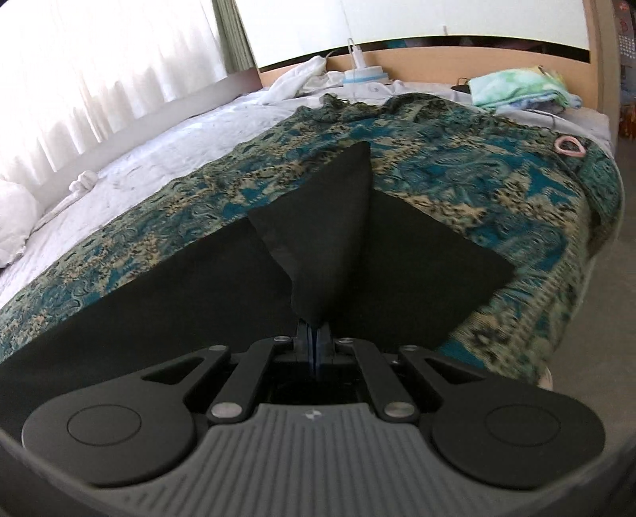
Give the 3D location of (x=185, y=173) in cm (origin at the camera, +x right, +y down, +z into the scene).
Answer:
(-26.9, -16.4, 56.7)

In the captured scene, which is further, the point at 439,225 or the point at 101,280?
the point at 101,280

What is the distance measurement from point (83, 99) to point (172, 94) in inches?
20.70

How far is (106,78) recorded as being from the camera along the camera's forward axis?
108.9cm

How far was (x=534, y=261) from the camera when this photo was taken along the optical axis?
170 mm

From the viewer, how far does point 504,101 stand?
1.306 ft

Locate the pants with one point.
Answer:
[330, 223]

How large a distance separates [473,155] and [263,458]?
1.137ft

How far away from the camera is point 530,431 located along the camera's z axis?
40 mm

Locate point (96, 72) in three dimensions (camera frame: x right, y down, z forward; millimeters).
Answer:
(-1151, -947, 1034)

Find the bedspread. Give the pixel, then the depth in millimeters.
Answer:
[477, 191], 250 millimeters

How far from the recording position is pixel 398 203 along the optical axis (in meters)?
0.260

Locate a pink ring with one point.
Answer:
(571, 146)

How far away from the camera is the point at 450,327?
0.157 metres

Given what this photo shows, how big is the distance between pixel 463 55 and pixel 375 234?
0.709 metres

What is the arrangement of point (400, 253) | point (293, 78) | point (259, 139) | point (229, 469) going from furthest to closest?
point (293, 78), point (259, 139), point (400, 253), point (229, 469)

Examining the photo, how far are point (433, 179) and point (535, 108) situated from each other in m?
0.327

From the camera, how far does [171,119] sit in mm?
1392

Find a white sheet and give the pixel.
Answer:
(139, 159)

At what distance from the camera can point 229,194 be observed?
406 mm

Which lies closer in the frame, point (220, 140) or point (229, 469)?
point (229, 469)
